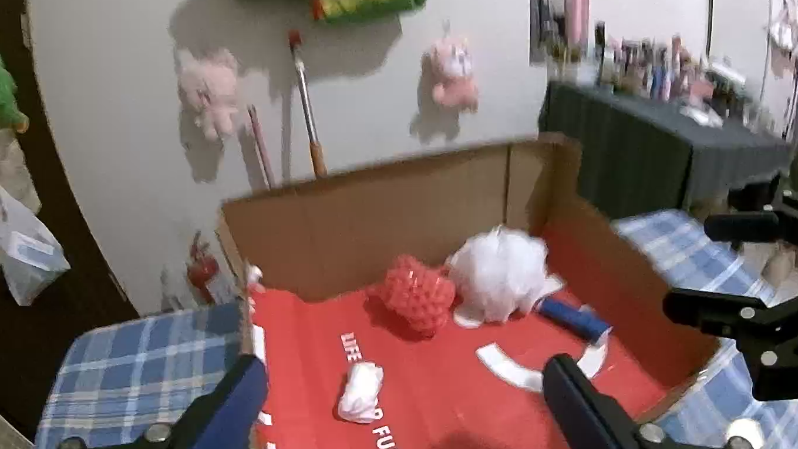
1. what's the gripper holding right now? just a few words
nothing, it's empty
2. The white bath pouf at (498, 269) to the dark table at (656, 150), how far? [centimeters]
They're about 86.0 centimeters apart.
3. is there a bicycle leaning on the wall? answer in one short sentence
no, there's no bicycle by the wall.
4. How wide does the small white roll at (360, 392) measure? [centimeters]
Probably around 2.9 centimeters.
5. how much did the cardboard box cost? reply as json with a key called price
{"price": "can't tell from the photo"}
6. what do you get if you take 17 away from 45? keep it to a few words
it's 28
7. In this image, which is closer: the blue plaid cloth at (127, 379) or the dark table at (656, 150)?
It looks like the blue plaid cloth is nearer.
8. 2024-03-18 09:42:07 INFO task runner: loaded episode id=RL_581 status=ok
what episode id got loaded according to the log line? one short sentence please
the loaded episode id was RL_581.
